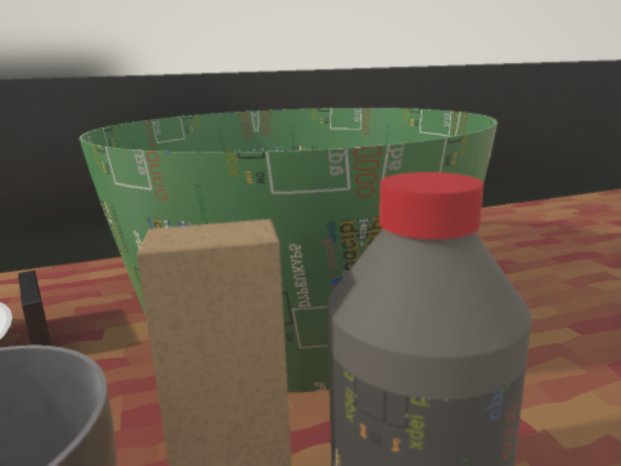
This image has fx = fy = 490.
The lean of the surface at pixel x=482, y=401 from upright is 1°.
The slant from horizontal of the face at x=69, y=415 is 85°.
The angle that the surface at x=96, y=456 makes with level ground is 89°.
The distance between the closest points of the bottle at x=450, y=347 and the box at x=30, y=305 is 204 millimetres.
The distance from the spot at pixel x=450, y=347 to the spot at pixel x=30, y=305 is 261 millimetres.
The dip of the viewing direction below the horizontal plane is 18°.
